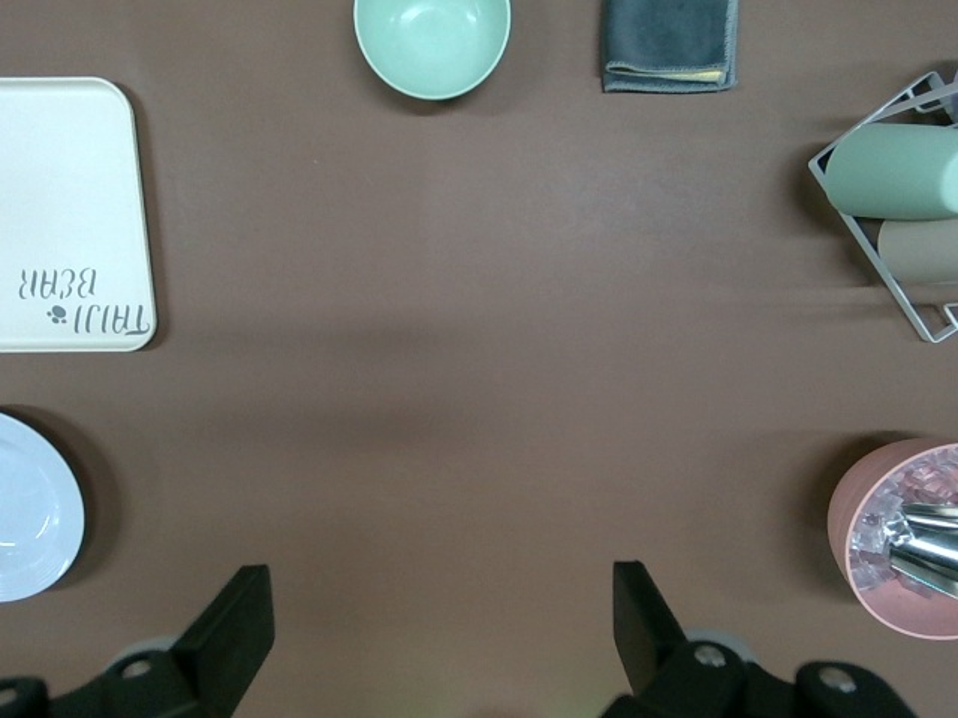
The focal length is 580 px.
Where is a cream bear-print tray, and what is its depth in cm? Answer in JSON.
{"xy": [75, 253], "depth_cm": 58.6}
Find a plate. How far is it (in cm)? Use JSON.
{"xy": [41, 501], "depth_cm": 62.1}
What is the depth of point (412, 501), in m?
0.63
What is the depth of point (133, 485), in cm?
63.3
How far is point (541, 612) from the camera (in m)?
0.65
